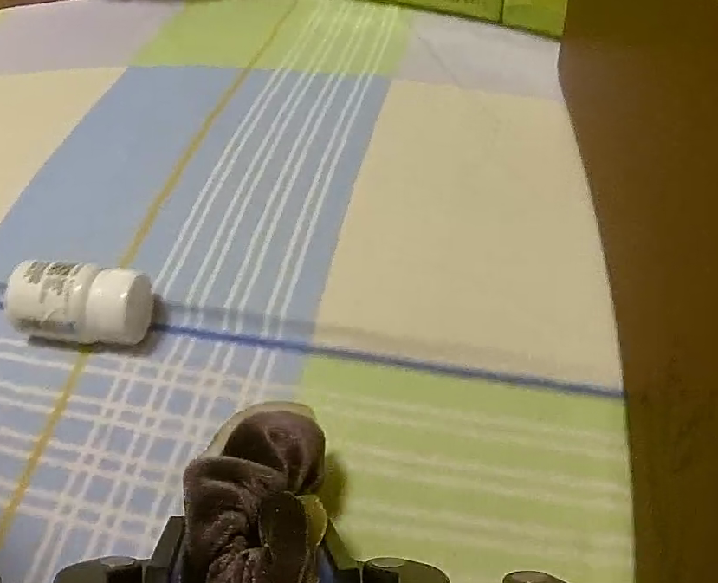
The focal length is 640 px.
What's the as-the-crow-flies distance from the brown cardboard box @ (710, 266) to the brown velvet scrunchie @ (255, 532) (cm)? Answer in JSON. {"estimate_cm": 12.7}
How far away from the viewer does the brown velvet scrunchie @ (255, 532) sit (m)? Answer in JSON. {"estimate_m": 0.120}
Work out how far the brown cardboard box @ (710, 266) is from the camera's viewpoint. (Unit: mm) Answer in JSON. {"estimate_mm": 149}
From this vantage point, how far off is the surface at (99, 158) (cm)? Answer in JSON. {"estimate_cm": 28.1}
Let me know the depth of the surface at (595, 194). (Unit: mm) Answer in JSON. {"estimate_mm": 264}
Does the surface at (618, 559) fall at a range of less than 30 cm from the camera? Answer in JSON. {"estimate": true}
